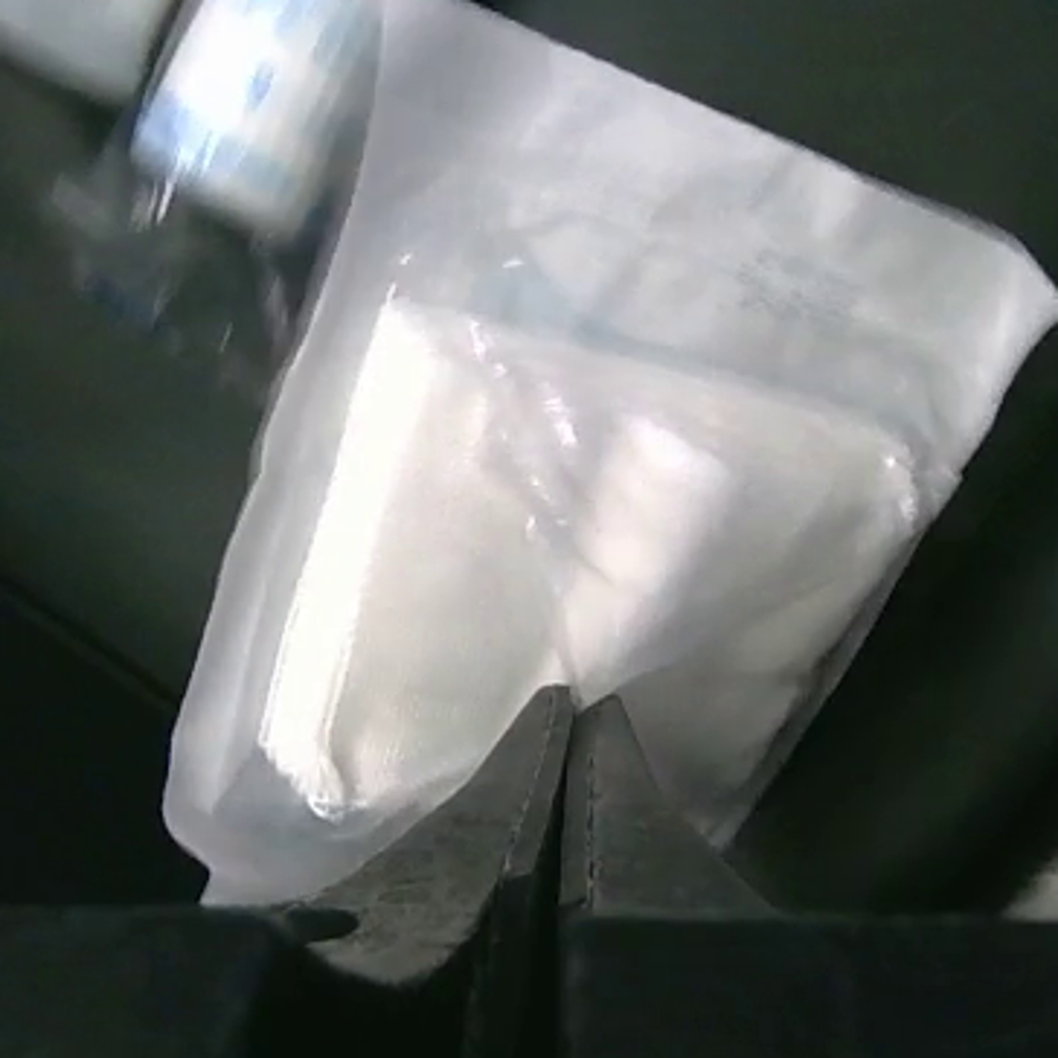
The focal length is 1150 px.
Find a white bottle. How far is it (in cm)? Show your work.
Pixel: (251, 106)
Edges: (199, 1), (367, 80)
Span in the image = √((367 − 199)² + (80 − 1)²) = 186 px
Real span ≈ 2.4 cm
Depth = focal length × real span / span in the image = 1150 × 2.4 / 186 = 14.8 cm
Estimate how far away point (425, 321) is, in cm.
14.1
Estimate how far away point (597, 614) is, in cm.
14.2
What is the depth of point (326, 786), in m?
0.144
